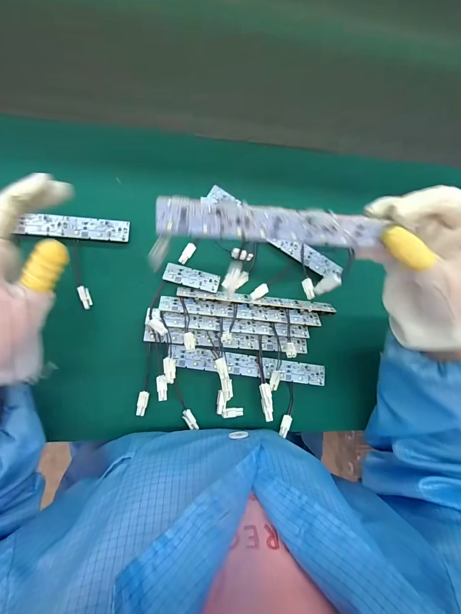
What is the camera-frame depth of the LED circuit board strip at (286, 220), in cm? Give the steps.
Edge pixels: (155, 214), (382, 232)
Physical size across the line of sight ≈ 16.0 cm
Size in pixels = √((382 - 155)² + (232 - 214)²) = 228 px
Focal length ≈ 310 px
Depth = focal length · physical size / size in pixels = 310 · 16.0 / 228 = 21.8 cm
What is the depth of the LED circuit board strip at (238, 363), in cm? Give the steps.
Edge pixels: (172, 356), (325, 376)
Physical size across the line of sight ≈ 18.4 cm
Size in pixels = √((325 - 172)² + (376 - 356)²) = 154 px
Depth = focal length · physical size / size in pixels = 310 · 18.4 / 154 = 37.0 cm
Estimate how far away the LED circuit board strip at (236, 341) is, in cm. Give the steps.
Edge pixels: (144, 335), (306, 347)
Physical size across the line of sight ≈ 19.1 cm
Size in pixels = √((306 - 144)² + (347 - 335)²) = 162 px
Depth = focal length · physical size / size in pixels = 310 · 19.1 / 162 = 36.5 cm
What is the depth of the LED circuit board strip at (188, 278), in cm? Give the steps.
Edge pixels: (164, 270), (219, 286)
Physical size across the line of sight ≈ 6.7 cm
Size in pixels = √((219 - 164)² + (286 - 270)²) = 57 px
Depth = focal length · physical size / size in pixels = 310 · 6.7 / 57 = 36.4 cm
